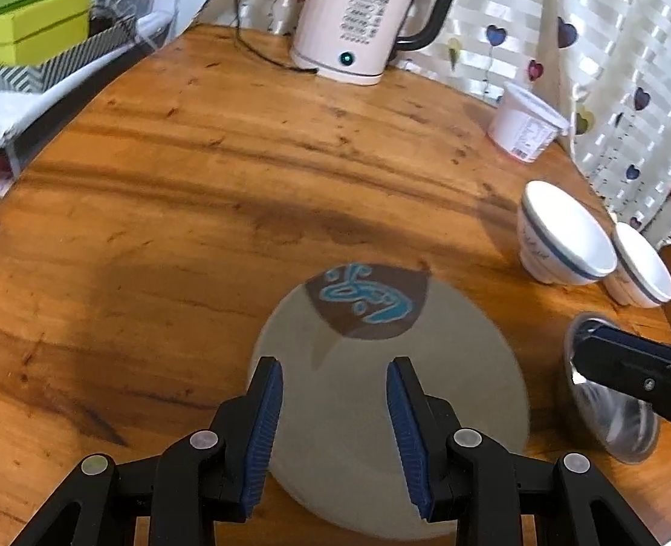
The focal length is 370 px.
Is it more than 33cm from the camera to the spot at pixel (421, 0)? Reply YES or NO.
YES
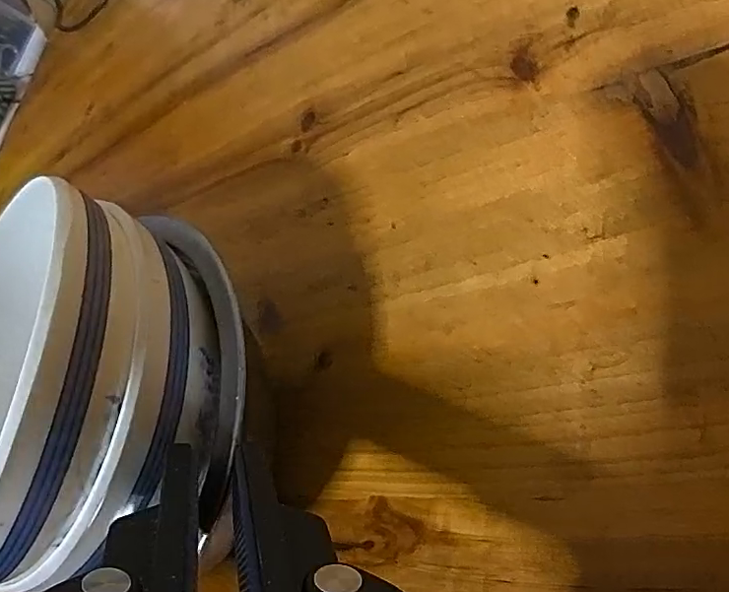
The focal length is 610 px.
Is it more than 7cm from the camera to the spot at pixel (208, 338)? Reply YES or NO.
YES
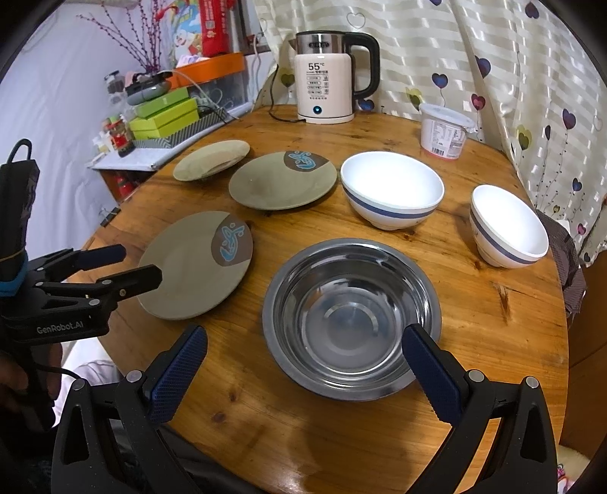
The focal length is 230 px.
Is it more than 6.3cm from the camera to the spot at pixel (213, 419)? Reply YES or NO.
YES
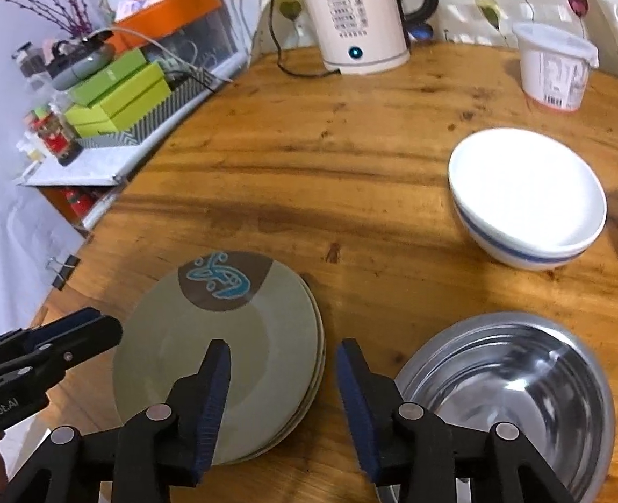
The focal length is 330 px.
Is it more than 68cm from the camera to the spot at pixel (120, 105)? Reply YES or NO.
NO
